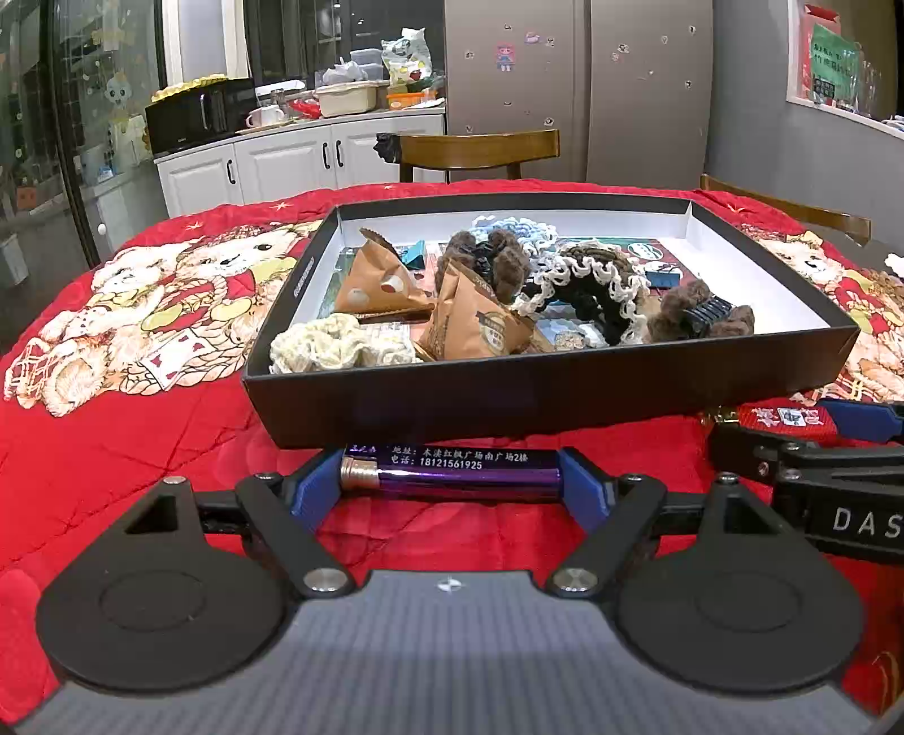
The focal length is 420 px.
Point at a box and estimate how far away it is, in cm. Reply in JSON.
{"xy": [802, 343], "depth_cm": 15.3}
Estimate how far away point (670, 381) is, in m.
0.157
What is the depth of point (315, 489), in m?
0.116
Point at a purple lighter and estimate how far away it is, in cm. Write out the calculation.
Pixel: (396, 470)
Endpoints: (449, 499), (451, 447)
Span in pixels = √((451 - 449)² + (499 - 447)²) = 52 px
Real span ≈ 1.9 cm
Depth = focal length · real span / span in pixels = 420 · 1.9 / 52 = 15.3 cm
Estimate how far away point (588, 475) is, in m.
0.115
